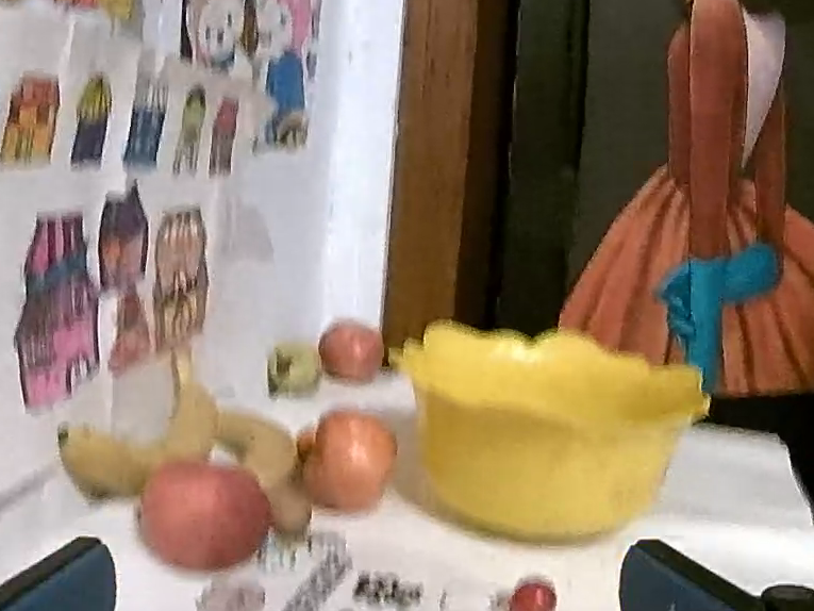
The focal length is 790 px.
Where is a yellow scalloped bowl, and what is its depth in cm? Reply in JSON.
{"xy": [548, 442], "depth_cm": 43.0}
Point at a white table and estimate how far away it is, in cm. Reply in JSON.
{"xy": [734, 479], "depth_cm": 60.8}
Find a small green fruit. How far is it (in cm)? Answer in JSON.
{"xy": [295, 367], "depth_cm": 73.5}
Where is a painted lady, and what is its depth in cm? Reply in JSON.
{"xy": [724, 64], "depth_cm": 104.5}
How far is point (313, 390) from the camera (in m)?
0.765
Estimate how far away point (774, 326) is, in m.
1.183
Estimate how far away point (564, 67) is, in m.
0.992
